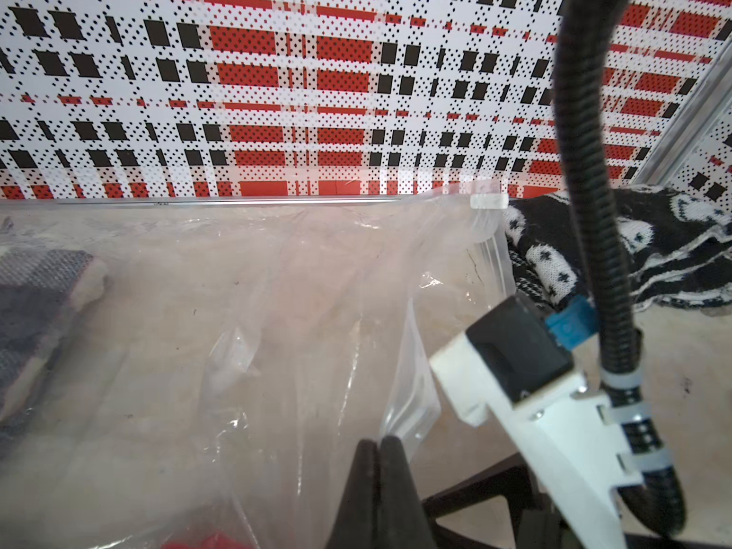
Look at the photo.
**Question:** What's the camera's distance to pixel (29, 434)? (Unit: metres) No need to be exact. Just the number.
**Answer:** 0.23

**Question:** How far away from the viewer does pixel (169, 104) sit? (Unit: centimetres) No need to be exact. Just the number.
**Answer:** 40

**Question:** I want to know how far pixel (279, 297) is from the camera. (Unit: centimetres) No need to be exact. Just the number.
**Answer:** 34

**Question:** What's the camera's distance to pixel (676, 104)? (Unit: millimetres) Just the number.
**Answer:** 499

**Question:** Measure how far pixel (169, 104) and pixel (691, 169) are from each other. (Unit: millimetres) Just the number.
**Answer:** 805

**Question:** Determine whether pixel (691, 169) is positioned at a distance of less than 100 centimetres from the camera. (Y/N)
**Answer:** Y.

